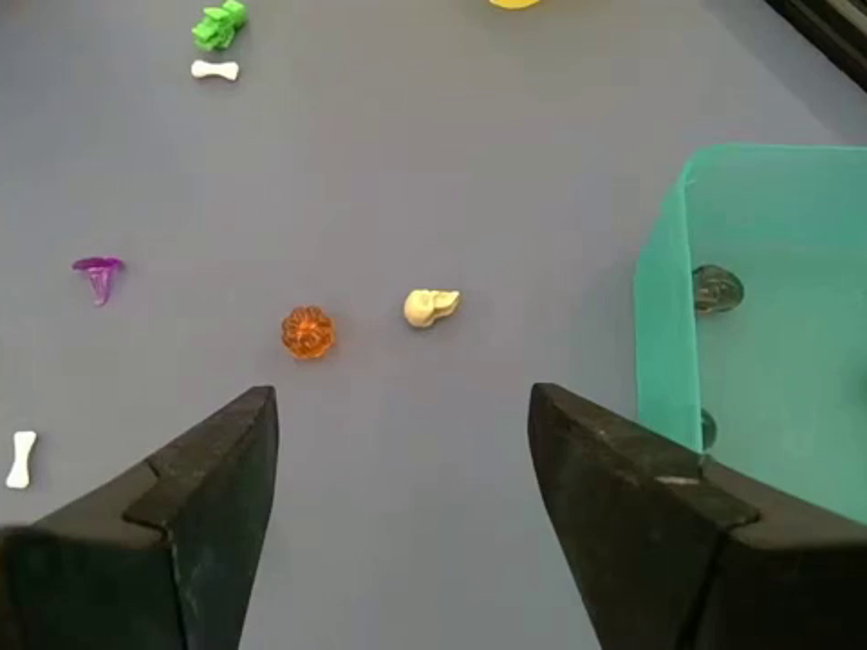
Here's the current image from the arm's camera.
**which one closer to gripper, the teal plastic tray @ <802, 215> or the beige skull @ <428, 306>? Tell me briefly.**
The beige skull.

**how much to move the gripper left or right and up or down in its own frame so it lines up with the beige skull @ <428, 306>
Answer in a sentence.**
Shift 2.4cm to the right and 2.7cm down.

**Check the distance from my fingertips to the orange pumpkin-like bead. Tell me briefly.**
roughly 15.3cm

